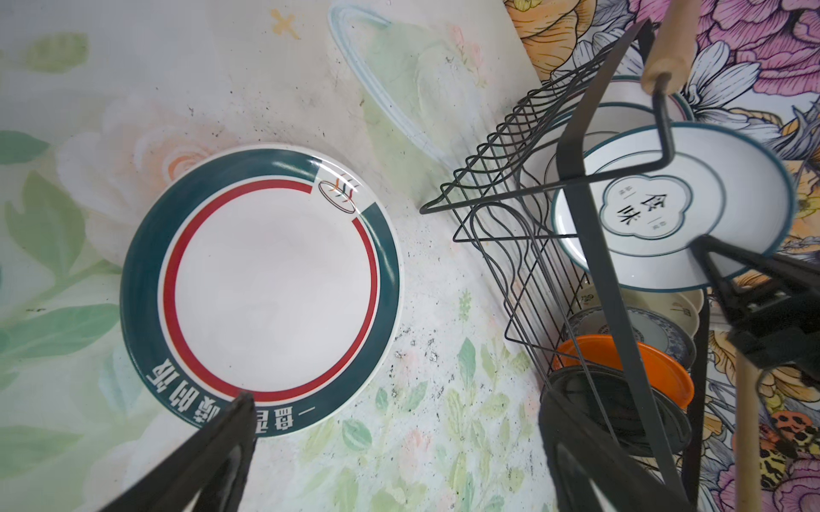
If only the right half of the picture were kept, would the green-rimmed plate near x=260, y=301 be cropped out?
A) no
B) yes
B
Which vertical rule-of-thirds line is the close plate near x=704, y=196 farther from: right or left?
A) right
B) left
B
